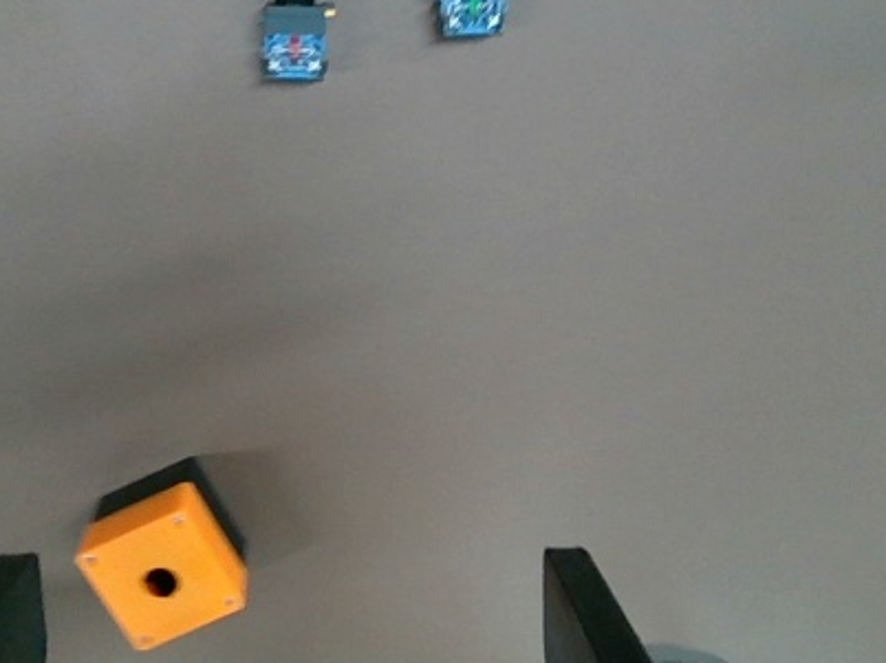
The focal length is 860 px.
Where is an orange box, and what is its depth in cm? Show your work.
Location: (159, 556)
Endpoints: (129, 484), (195, 629)
Span in pixels = sqrt((195 - 129)^2 + (629 - 484)^2) = 159 px
Actual span ≈ 9.8 cm
Distance from the camera = focal length * actual span / span in pixels = 860 * 9.8 / 159 = 53.0 cm
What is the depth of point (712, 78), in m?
0.499
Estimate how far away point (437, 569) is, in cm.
58.8
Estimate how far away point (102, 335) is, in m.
0.523
